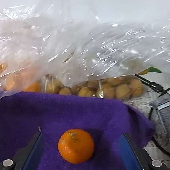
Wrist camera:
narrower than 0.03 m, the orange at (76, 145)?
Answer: No
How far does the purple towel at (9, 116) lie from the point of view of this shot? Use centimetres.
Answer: 20.9 cm
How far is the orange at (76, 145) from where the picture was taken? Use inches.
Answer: 5.8 in
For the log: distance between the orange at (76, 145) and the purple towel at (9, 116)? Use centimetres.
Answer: 12.7 cm
